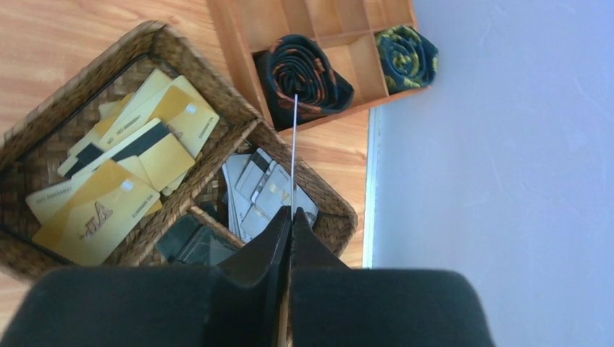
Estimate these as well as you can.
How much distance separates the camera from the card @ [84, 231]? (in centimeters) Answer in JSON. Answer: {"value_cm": 26.1}
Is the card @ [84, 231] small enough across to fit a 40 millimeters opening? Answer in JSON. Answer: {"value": false}
